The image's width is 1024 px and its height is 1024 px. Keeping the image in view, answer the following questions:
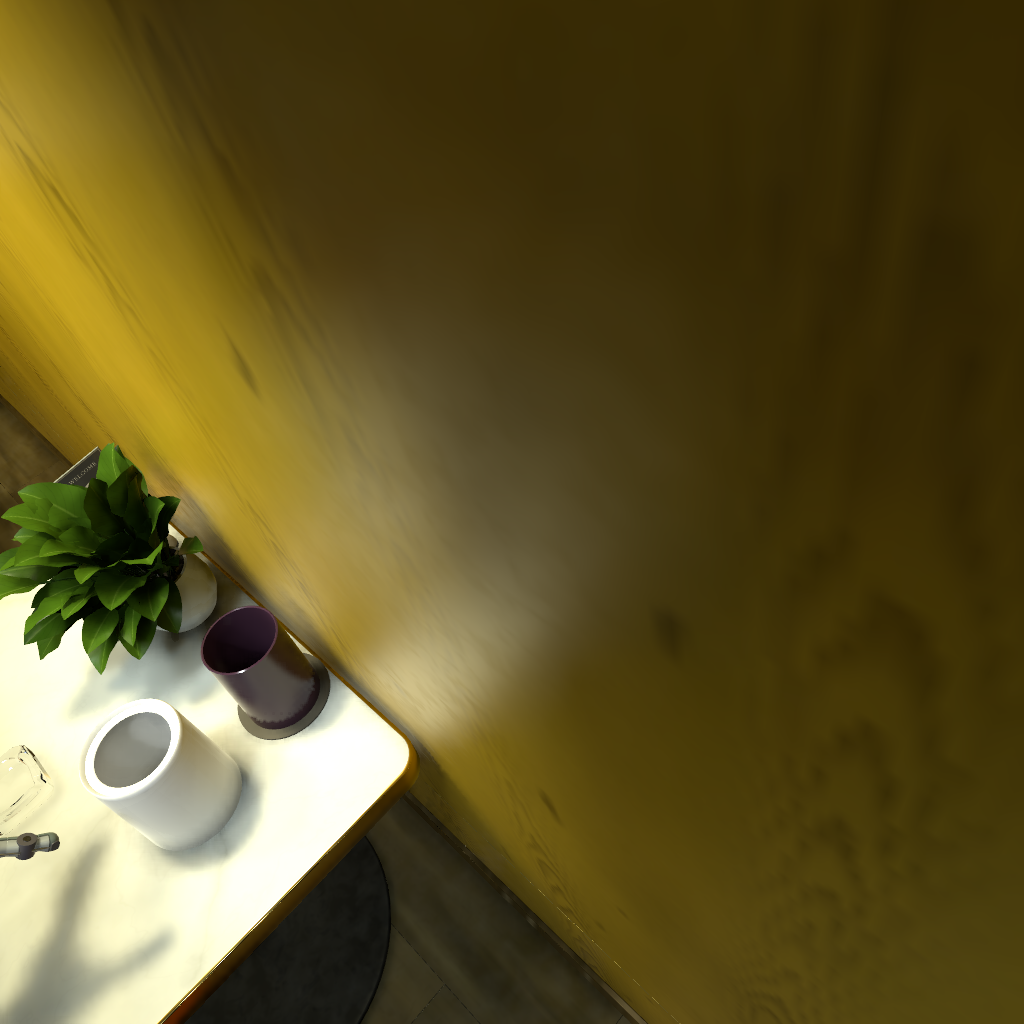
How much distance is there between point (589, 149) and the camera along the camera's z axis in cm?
19.7

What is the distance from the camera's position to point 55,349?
1.112 m

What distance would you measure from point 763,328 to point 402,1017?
169.2cm

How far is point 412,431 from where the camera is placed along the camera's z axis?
1.294 ft

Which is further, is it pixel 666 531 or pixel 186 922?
pixel 186 922

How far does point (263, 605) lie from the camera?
1.368 m

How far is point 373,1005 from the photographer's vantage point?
157.8 centimetres

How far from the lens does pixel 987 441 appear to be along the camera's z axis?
172 mm

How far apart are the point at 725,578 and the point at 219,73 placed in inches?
9.80

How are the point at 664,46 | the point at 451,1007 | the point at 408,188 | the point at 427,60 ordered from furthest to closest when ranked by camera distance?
the point at 451,1007, the point at 408,188, the point at 427,60, the point at 664,46

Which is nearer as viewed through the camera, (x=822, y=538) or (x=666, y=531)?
(x=822, y=538)

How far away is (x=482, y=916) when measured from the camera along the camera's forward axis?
1.643 m

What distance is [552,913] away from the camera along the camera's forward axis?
4.347 ft

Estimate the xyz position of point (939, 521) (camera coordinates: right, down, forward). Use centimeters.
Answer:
(9.9, 0.2, 19.5)

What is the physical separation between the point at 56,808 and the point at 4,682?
0.260m

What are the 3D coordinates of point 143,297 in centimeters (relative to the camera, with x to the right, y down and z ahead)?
(-25.7, -15.0, 59.1)

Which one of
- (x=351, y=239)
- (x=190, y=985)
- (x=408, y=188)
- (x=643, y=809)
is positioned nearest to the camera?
(x=408, y=188)

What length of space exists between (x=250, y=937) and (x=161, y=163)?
2.860 ft

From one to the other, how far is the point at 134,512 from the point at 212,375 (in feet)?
1.887

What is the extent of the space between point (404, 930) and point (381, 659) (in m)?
1.015

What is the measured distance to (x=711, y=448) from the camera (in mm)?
239

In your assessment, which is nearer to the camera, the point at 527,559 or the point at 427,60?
the point at 427,60

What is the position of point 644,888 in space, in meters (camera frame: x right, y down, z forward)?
(0.110, 0.312, 0.702)
